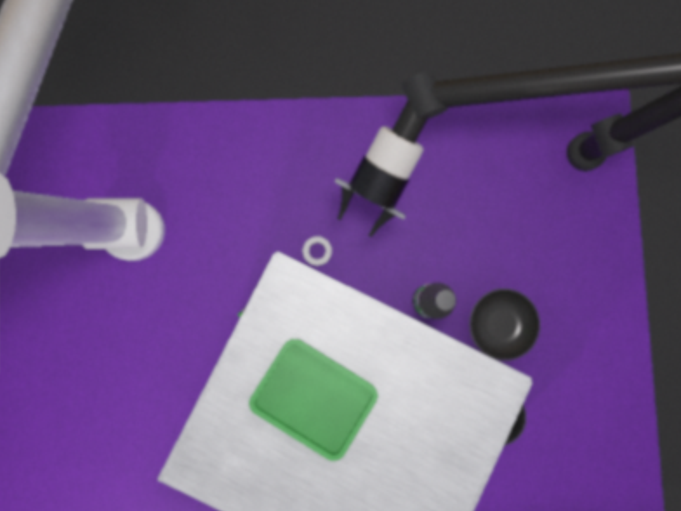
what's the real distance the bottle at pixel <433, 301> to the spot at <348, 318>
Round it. 0.3 m
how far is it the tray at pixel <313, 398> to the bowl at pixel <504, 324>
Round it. 0.5 m
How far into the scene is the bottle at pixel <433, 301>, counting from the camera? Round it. 1.2 m
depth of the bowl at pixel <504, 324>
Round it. 1.4 m
